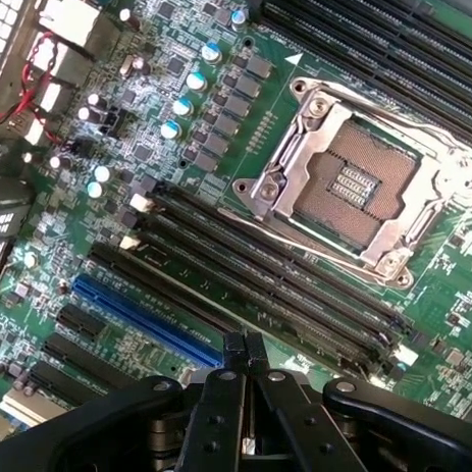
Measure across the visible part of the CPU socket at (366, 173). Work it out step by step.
True size ≈ 7.3 cm
Endpoints: (325, 252), (397, 117)
Apparent size = √((397 - 325)² + (252 - 117)²) = 153 px
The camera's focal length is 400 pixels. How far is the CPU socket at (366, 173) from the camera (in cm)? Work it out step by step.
Depth = focal length × true size / apparent size = 400 × 7.3 / 153 = 19.1 cm
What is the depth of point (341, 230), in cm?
20.0
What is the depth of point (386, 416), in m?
0.091
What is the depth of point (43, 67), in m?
0.179
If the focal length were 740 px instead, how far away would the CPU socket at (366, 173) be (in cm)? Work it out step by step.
Depth = focal length × true size / apparent size = 740 × 7.3 / 153 = 35.3 cm
